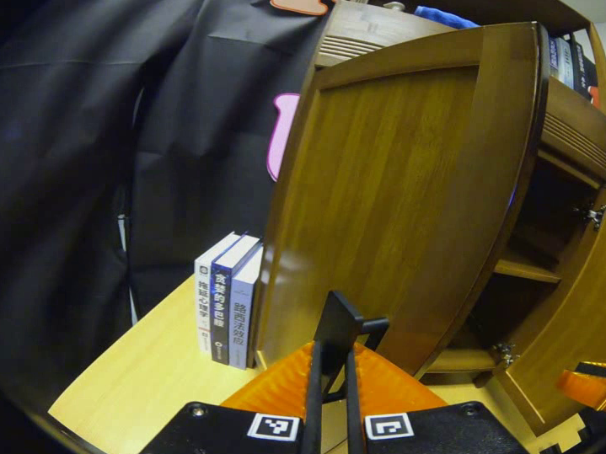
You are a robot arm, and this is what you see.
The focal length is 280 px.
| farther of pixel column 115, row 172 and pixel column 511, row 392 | pixel column 115, row 172 |
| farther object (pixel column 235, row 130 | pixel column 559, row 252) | pixel column 235, row 130 |
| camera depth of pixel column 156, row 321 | 53.7 cm |
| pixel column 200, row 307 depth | 44.0 cm |
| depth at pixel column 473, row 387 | 44.9 cm |
